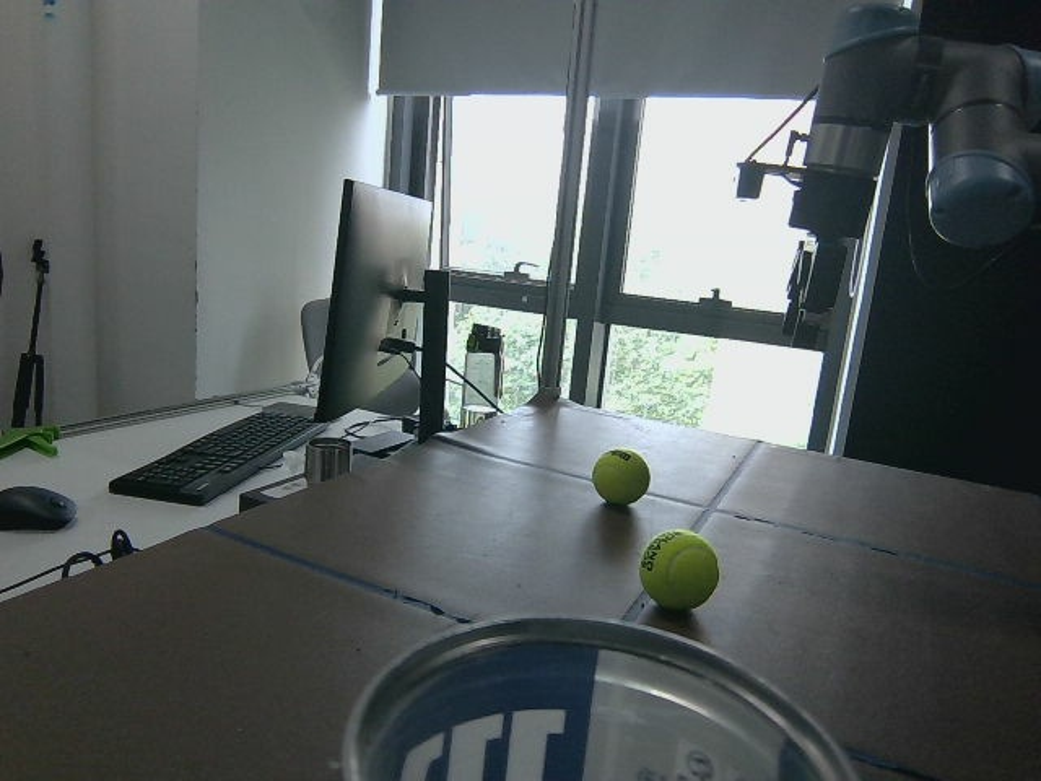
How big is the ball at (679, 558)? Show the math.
True size ≈ 6.6 cm
Opposite edges: (679, 529), (679, 609)
Size in the image = 609 - 529 = 80 px
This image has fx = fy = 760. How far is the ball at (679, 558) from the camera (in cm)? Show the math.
Depth = focal length · true size / size in the image = 760 · 6.6 / 80 = 62.7 cm
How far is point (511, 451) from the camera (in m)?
1.068
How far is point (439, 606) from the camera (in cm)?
61.6
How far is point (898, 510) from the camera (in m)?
0.980
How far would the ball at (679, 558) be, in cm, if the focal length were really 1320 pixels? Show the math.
Depth = focal length · true size / size in the image = 1320 · 6.6 / 80 = 108.9 cm
